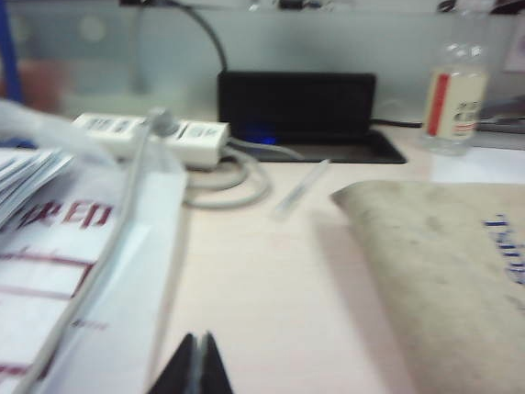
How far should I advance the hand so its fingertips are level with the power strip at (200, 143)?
376 mm
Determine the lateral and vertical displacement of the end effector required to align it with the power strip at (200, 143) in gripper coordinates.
left: 40 mm, down: 124 mm
